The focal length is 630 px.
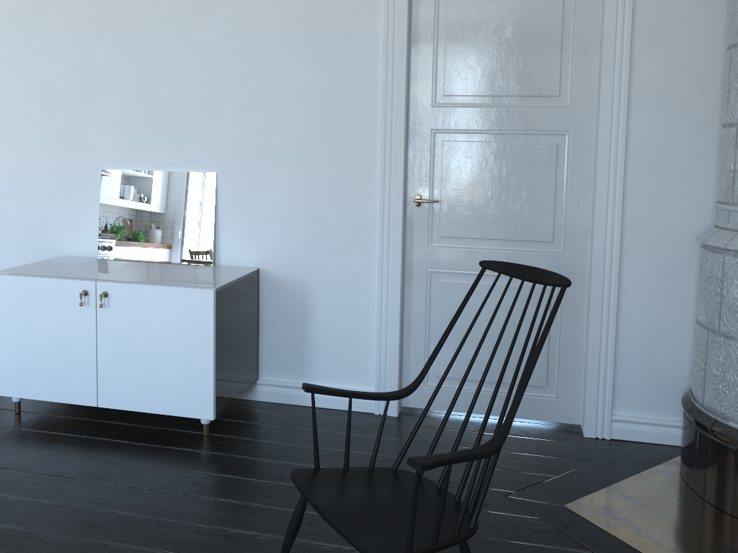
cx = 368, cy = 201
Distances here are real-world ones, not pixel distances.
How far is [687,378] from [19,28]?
13.1 feet

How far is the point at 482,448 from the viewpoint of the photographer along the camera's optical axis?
1.71m

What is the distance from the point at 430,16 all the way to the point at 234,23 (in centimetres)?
103

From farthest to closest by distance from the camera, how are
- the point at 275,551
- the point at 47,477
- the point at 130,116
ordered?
the point at 130,116
the point at 47,477
the point at 275,551

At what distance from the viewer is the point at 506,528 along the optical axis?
2327 mm

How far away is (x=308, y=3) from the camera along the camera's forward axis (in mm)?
3262

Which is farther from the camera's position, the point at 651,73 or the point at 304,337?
the point at 304,337

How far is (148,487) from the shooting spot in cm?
255

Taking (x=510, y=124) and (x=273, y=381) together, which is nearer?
(x=510, y=124)

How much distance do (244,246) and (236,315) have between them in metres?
6.42

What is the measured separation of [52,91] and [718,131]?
11.4 ft

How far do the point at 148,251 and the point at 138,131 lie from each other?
0.67 metres

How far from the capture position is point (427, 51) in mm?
3206

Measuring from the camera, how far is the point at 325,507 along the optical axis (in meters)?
1.73

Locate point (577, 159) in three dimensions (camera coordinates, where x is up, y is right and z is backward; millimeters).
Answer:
(202, 1017, -3095)

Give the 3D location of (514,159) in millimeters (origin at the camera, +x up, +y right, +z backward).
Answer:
(206, 722, -3156)

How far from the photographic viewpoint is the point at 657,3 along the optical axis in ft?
9.58

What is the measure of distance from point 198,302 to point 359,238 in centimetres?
88

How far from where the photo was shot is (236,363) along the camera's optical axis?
30.7ft

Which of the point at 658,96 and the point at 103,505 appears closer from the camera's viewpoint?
the point at 103,505

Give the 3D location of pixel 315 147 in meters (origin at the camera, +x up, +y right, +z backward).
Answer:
(0.28, -0.28, -3.31)

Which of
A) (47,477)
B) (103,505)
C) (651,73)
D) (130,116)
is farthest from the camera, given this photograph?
(130,116)

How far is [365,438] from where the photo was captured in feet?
9.94
